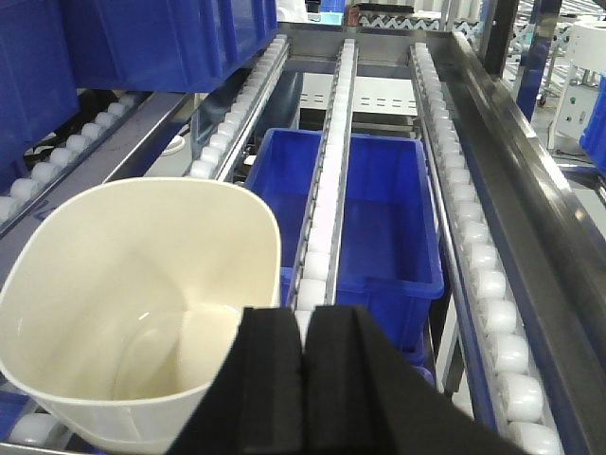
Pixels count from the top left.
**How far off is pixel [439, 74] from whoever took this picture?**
I'd estimate 36.5 inches.

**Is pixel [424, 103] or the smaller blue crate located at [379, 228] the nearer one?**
Pixel [424, 103], it seems.

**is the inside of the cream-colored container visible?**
yes, its open top is tilted so you can see inside.

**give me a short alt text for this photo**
cream tub on a roller rack with blue bins

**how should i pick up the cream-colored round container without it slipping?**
pinch its wall with one finger inside and one outside, gripping firmly but gently.

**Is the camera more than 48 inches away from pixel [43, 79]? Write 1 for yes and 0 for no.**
0

